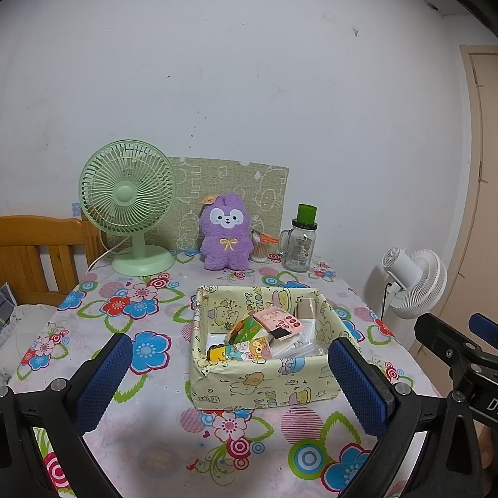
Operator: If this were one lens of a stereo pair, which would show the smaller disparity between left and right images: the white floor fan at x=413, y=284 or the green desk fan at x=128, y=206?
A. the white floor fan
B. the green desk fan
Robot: A.
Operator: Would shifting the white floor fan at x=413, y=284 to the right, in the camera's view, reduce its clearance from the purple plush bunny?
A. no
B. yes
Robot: A.
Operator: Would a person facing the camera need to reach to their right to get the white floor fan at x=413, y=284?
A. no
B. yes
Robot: A.
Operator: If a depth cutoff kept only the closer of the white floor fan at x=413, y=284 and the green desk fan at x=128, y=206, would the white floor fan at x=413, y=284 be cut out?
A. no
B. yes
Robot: B.
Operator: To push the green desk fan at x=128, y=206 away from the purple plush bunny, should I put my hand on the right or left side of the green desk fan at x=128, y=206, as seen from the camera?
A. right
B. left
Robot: A.
